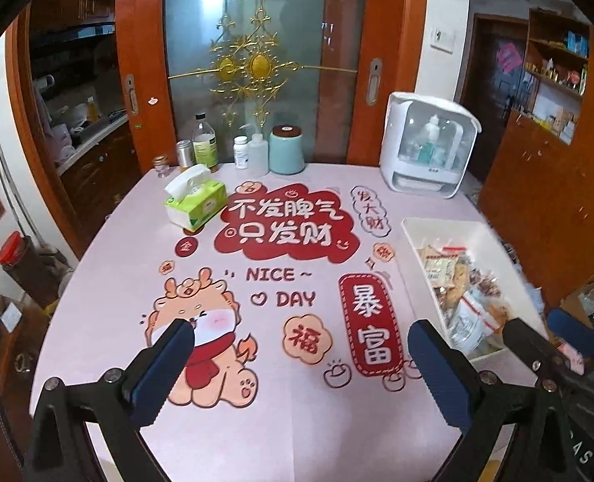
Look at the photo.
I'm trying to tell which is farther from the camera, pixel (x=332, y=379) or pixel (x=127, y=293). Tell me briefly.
I'd go with pixel (x=127, y=293).
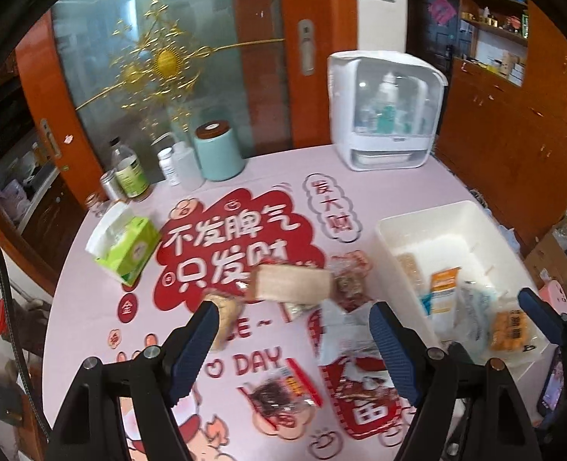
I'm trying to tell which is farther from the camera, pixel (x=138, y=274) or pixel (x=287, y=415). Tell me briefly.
I'd go with pixel (x=138, y=274).
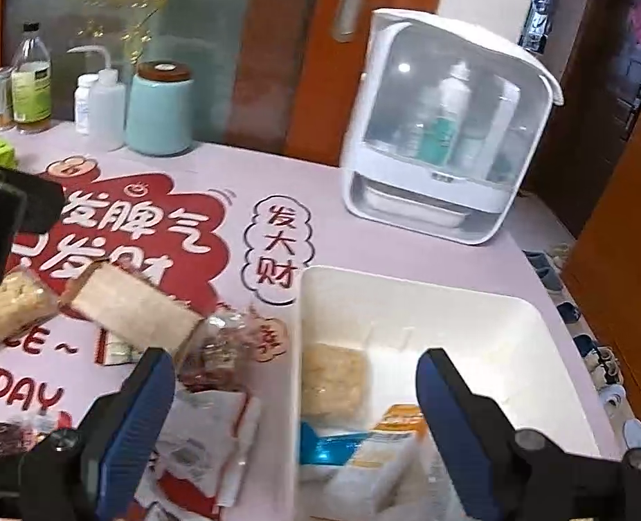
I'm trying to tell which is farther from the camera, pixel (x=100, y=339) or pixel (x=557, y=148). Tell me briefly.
I'd go with pixel (x=557, y=148).
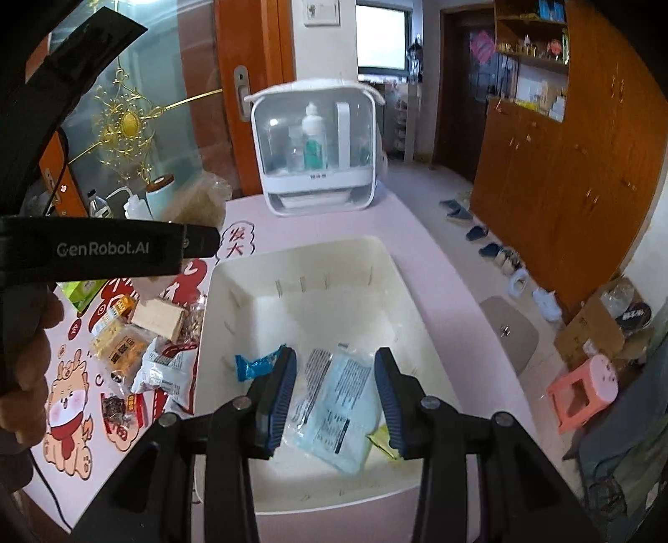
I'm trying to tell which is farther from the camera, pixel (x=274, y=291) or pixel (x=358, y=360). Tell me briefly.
I'd go with pixel (x=274, y=291).
